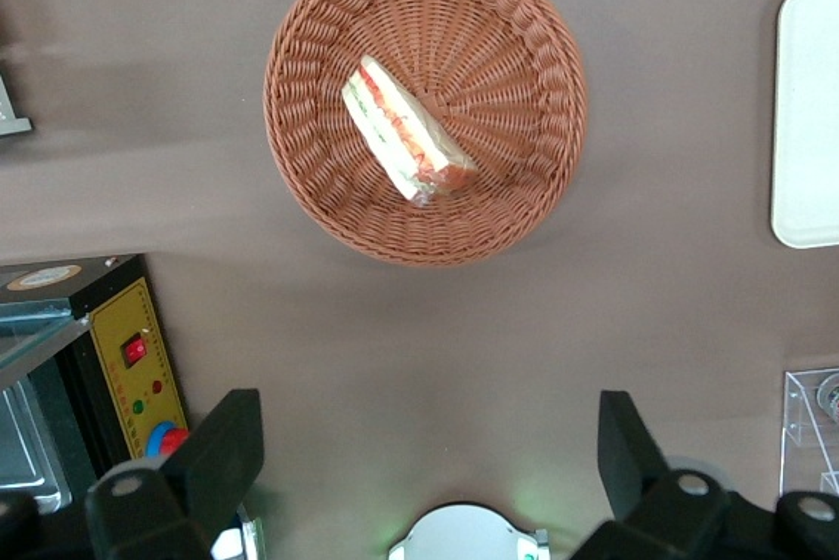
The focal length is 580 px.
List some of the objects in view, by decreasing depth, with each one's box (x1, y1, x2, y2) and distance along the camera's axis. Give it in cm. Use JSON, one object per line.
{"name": "black yellow toaster oven", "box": [0, 255, 186, 511], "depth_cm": 51.7}
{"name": "wrapped sandwich", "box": [342, 55, 476, 204], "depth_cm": 46.3}

